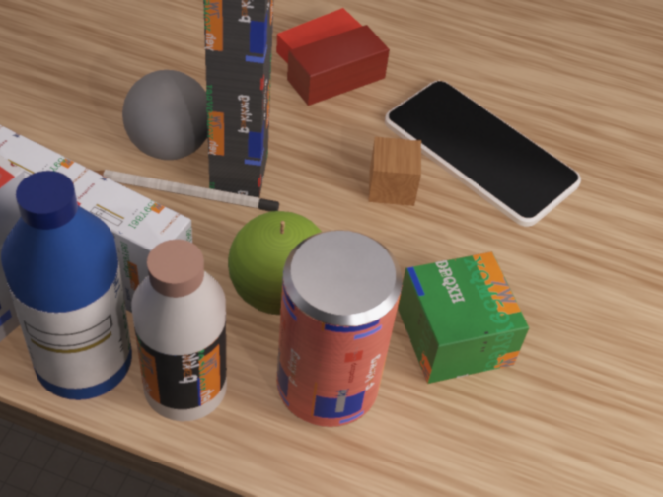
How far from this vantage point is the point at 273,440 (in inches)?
23.97

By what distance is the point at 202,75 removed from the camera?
80.9cm

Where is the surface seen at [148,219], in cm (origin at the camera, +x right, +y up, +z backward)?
(-11.2, 1.8, -60.2)

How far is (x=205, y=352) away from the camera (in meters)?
0.560

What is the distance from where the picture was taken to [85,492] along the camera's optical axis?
4.565 feet

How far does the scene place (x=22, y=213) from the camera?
506 mm

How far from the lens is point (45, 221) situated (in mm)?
504

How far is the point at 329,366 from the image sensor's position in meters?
0.556

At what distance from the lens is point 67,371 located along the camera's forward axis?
588 millimetres

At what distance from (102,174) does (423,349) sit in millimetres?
273

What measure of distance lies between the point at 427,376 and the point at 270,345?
0.105 meters

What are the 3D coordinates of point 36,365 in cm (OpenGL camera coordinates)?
(-18.0, -7.1, -59.9)

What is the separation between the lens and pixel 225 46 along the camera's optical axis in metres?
0.620

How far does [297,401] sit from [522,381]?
0.507 feet

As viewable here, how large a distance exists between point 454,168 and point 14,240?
0.353 metres

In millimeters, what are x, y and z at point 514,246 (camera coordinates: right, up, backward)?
(134, 2, -721)
